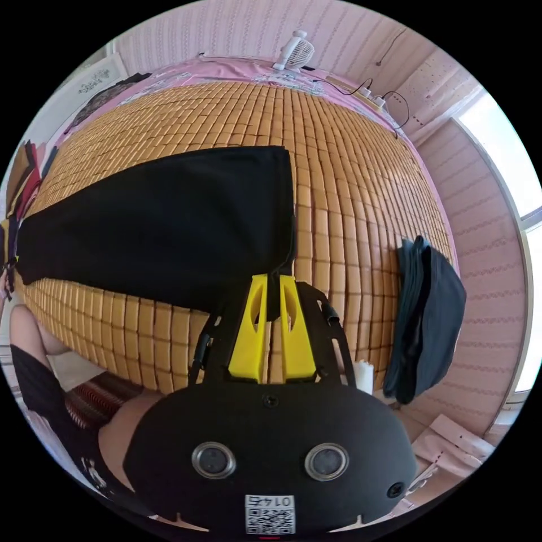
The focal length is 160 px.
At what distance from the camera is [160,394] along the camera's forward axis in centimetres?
14.9

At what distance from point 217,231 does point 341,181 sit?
0.791 ft

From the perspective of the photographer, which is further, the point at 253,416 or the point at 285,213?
the point at 285,213

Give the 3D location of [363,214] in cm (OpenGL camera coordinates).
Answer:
(16.2, 11.0, -24.2)

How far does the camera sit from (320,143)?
0.871 feet

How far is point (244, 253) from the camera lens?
186 mm

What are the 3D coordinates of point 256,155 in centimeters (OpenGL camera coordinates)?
(-2.7, 20.0, -21.7)

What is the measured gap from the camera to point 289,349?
67mm

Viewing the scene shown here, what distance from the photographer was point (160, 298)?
0.166 m

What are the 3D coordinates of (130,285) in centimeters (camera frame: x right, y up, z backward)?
(-18.6, -1.2, -15.8)

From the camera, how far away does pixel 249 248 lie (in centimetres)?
18.7

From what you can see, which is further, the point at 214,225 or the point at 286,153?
the point at 286,153

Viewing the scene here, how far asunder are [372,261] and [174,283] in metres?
0.289

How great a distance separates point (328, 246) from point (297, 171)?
143 mm

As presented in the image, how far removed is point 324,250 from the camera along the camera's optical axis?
8.50 inches

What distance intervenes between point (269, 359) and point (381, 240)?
0.870 ft

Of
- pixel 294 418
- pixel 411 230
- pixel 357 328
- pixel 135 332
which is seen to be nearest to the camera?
pixel 294 418

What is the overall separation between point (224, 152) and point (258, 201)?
0.389ft

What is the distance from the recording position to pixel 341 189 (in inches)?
9.63

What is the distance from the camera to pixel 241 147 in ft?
0.705

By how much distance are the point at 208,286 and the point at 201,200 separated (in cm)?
11.6

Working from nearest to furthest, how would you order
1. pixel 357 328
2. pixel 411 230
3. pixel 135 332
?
pixel 135 332, pixel 357 328, pixel 411 230

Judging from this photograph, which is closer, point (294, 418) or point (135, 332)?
point (294, 418)
